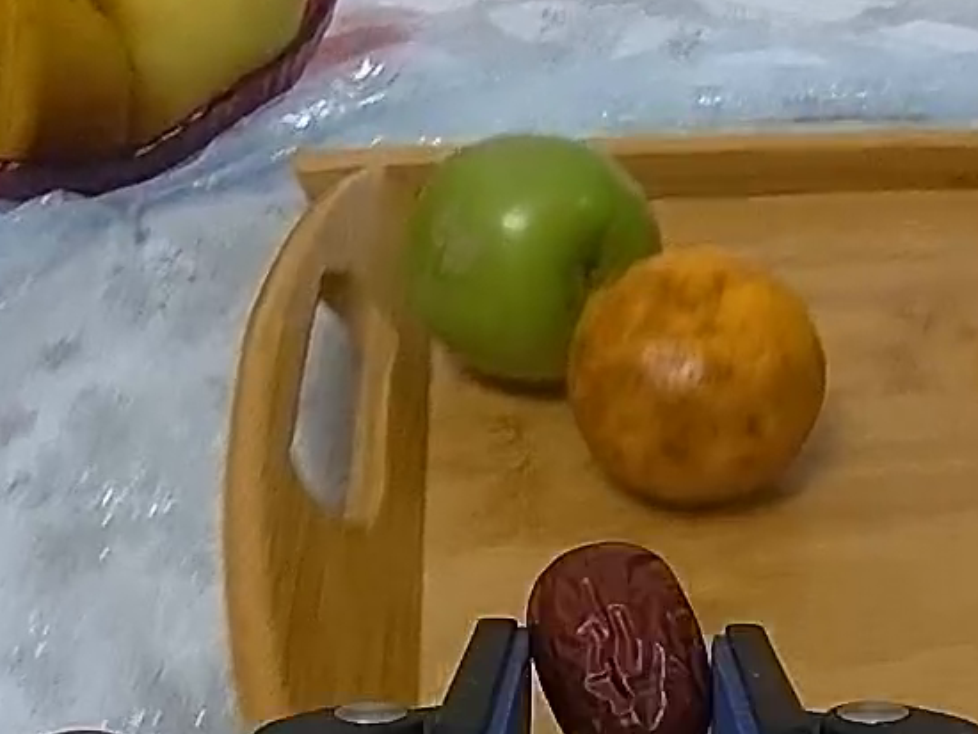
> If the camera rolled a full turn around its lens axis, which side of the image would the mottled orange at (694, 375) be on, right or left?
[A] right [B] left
[A] right
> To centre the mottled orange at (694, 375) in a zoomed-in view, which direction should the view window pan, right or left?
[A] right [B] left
[A] right
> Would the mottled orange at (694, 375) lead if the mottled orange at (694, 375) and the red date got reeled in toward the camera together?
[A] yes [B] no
[B] no
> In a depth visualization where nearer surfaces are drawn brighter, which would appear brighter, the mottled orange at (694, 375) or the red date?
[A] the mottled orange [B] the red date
[B] the red date
